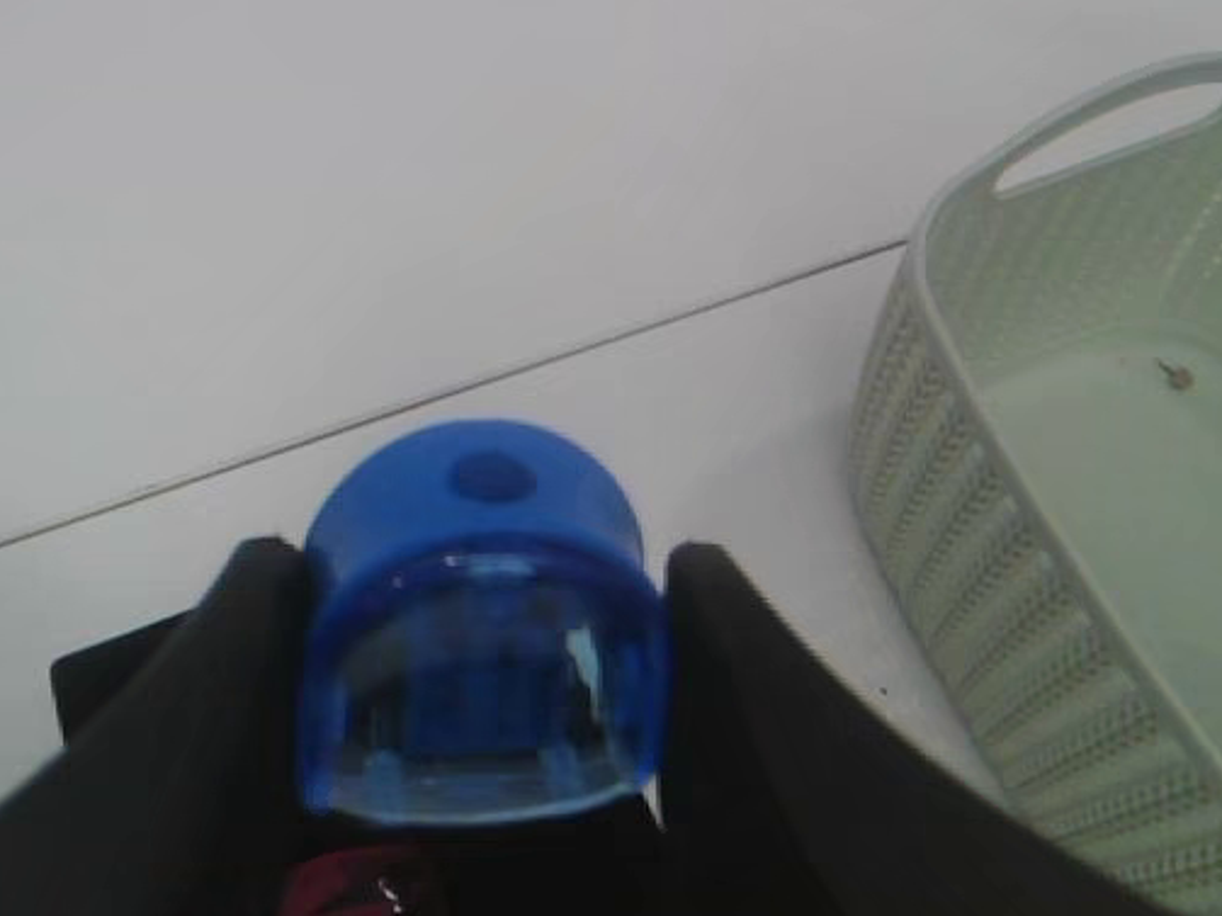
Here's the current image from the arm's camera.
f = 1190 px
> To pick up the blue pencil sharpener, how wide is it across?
0.031 m
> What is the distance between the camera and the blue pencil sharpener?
0.104 m
